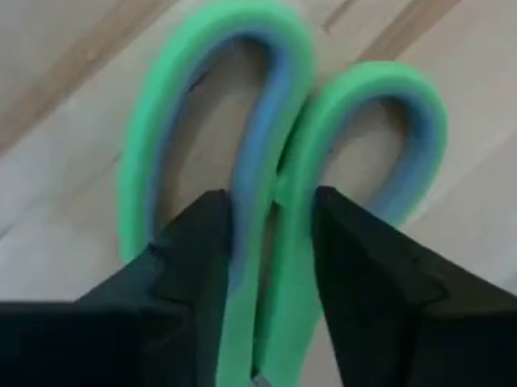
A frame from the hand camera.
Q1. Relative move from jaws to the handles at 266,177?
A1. Left: 0.4 centimeters, then up: 1.5 centimeters, then back: 1.3 centimeters

